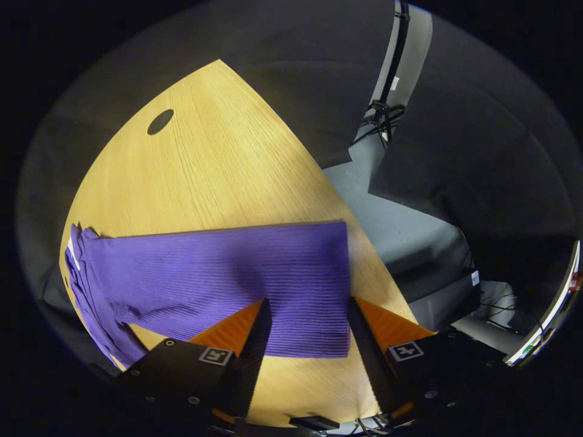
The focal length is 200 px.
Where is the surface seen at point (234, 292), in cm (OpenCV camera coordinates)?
(-4.9, 7.0, 14.9)

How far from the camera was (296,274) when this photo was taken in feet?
0.470

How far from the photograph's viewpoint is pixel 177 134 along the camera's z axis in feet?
0.655

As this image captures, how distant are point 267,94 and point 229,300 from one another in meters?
0.503

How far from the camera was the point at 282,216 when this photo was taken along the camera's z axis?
15.7 centimetres

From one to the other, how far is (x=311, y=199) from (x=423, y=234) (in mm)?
907

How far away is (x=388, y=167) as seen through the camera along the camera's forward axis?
662mm

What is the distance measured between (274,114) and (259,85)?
1.001 feet

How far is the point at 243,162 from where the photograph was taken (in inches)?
6.77

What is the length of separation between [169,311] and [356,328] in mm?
185

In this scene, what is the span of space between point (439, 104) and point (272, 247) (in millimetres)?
506

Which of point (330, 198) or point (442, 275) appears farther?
point (442, 275)

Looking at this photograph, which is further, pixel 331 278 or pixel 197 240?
pixel 197 240

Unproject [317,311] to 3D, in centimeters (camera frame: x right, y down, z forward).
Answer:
(2.0, 8.1, 13.5)

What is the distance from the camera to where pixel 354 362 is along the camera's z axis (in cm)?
12.0

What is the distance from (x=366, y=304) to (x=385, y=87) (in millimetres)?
661

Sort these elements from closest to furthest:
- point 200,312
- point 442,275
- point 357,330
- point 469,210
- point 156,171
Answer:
point 357,330 → point 200,312 → point 156,171 → point 442,275 → point 469,210

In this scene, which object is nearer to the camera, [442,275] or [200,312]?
[200,312]

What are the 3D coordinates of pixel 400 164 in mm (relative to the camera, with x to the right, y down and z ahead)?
(389, -227, 600)

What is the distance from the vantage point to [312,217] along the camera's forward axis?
0.152m

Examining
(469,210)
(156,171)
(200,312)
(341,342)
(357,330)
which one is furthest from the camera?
(469,210)

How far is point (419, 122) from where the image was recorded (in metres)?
0.381

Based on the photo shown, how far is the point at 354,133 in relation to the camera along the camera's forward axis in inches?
25.55
